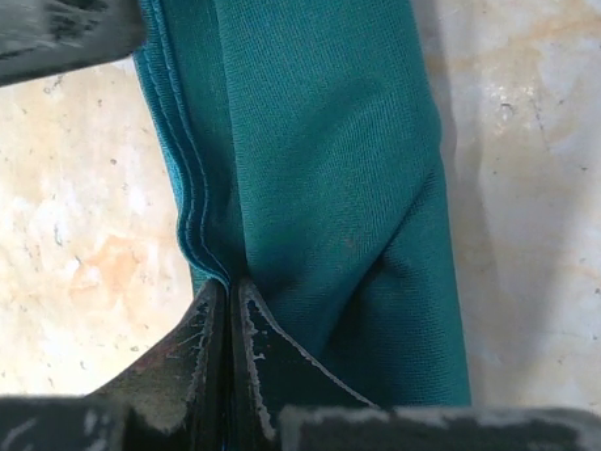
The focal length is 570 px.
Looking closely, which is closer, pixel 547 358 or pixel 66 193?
pixel 547 358

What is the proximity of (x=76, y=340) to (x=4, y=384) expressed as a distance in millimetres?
57

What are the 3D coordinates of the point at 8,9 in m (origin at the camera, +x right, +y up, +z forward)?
(-0.038, 0.028, 0.069)

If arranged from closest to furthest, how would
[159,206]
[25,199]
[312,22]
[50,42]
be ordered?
[50,42] → [312,22] → [159,206] → [25,199]

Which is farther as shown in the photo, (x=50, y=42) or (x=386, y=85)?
(x=386, y=85)

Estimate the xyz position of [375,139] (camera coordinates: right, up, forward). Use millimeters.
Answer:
(16, 18, 123)

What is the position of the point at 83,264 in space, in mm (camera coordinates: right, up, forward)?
(-73, -13, 185)

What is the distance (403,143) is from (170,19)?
2.55 inches

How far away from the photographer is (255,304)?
121 millimetres

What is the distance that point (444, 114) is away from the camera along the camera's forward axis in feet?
0.40

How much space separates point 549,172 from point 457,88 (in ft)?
0.08

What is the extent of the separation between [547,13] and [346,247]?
6.0 cm

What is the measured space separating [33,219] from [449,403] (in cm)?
14.9

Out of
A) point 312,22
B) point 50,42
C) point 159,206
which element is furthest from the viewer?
point 159,206

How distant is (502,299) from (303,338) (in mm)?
45

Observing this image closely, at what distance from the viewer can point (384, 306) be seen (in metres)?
0.13

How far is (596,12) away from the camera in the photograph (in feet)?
0.35

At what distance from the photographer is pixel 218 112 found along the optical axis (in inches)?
5.46

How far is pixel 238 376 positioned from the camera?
0.294 ft

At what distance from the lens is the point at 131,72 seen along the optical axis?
159mm

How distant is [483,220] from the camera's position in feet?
0.40

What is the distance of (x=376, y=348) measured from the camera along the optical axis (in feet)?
0.44
